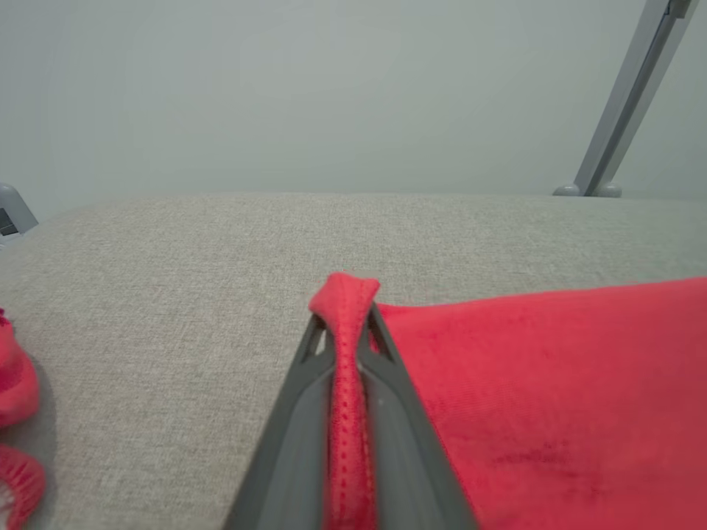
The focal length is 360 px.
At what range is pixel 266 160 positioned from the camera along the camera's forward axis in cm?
56.2

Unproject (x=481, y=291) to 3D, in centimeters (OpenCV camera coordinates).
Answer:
(7.1, 1.5, 19.9)

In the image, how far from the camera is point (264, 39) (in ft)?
1.513

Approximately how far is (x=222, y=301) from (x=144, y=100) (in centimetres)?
46.1

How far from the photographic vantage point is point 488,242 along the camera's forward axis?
24.0 cm

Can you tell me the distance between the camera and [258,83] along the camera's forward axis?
1.621 ft

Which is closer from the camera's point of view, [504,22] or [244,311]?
[244,311]

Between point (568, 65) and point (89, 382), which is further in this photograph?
point (568, 65)

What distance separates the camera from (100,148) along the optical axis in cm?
56.1

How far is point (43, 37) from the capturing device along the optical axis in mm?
463

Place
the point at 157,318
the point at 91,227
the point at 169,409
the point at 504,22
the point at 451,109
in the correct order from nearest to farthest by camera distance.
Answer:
1. the point at 169,409
2. the point at 157,318
3. the point at 91,227
4. the point at 504,22
5. the point at 451,109

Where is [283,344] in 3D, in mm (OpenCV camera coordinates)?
(-34, 39, 174)

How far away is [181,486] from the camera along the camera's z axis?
0.125 metres

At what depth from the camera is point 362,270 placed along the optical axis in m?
0.217

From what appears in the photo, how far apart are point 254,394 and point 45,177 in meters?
0.683

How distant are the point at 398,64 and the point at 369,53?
1.56 inches

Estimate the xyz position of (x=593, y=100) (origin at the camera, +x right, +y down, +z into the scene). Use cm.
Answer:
(33.1, -22.7, 49.1)

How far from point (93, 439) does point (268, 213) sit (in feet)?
0.626

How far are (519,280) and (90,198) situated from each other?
69.9cm

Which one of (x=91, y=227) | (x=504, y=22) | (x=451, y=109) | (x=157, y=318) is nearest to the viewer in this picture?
(x=157, y=318)

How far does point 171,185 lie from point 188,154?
0.225 ft

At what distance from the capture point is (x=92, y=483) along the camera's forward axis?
0.126 metres
